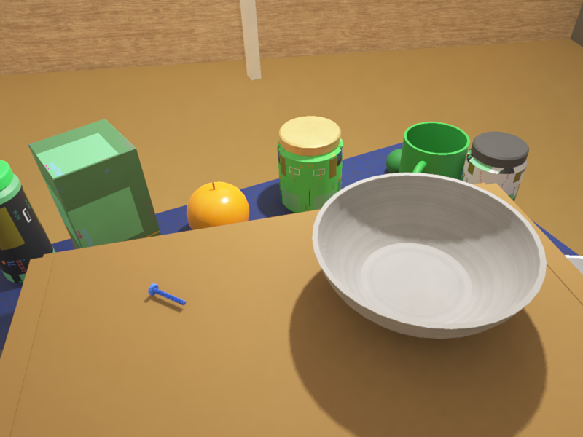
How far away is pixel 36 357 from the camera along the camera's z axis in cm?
26.2

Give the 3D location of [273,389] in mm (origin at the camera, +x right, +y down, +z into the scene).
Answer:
(-9, 89, 242)

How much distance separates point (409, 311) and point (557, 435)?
0.091 m

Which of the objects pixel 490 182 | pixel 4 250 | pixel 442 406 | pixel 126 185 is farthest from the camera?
pixel 490 182

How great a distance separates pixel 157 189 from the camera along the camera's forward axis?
7.520 feet

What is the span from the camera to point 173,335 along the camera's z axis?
0.887 ft

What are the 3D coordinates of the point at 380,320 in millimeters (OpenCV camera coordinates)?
(44, 51, 232)

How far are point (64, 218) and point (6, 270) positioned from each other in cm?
16.9

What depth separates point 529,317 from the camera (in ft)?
0.891

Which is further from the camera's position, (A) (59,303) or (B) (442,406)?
(A) (59,303)

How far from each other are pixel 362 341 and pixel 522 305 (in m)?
0.085

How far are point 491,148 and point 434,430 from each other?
0.417 m

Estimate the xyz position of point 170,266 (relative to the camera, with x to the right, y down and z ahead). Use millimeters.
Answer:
(-81, 32, 313)

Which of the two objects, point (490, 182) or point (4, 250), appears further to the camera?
point (490, 182)

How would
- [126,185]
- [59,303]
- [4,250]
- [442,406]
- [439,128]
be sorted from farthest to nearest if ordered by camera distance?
[439,128] → [4,250] → [126,185] → [59,303] → [442,406]

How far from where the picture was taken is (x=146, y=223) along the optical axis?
441 millimetres

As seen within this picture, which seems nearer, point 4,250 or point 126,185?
point 126,185

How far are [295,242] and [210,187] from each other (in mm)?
270

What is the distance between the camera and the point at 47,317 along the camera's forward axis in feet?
0.930

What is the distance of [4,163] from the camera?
0.498m

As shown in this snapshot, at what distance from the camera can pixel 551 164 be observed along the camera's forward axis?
7.679 feet

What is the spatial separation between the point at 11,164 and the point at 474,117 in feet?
8.536

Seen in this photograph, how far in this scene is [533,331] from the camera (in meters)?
0.264
